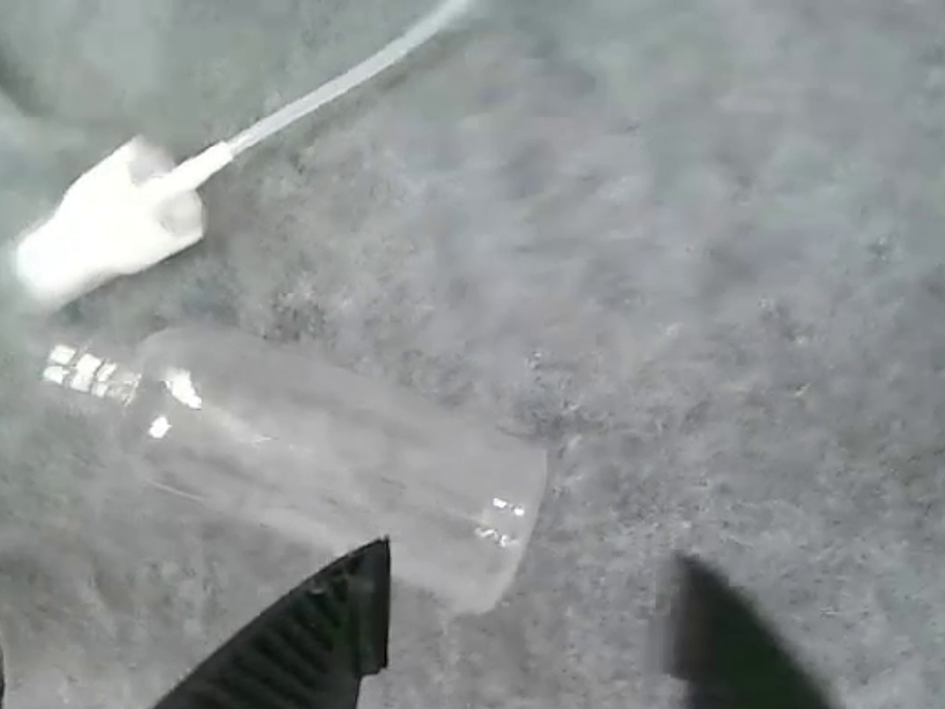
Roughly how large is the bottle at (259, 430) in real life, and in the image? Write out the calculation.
Real size ≈ 13.2 cm
Edge pixels: (54, 346), (526, 540)
Size in pixels = √((526 - 54)² + (540 - 346)²) = 510 px
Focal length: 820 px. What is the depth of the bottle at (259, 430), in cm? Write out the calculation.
Depth = focal length · real size / size in pixels = 820 · 13.2 / 510 = 21.2 cm
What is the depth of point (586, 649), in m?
0.24
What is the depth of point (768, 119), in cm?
18.4
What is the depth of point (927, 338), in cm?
20.2
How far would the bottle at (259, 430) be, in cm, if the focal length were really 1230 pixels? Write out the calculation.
Depth = focal length · real size / size in pixels = 1230 · 13.2 / 510 = 31.8 cm
